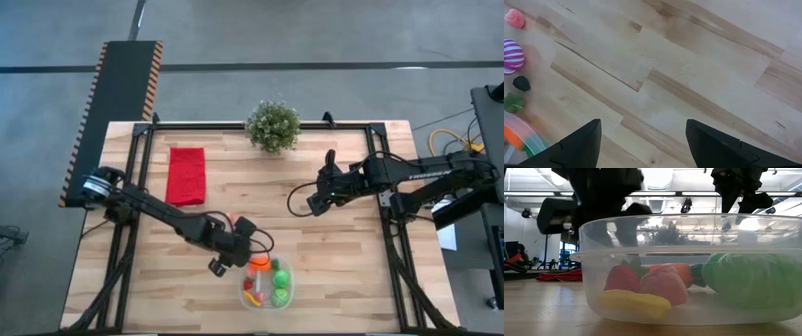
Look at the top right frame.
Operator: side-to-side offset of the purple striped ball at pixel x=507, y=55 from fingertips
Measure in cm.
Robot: left: 20.7 cm
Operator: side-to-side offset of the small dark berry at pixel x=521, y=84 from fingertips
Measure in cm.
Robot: left: 20.0 cm
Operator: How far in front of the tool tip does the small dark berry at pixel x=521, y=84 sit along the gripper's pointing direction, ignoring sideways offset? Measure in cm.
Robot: about 18.9 cm
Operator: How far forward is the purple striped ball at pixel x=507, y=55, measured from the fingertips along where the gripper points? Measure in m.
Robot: about 0.180 m
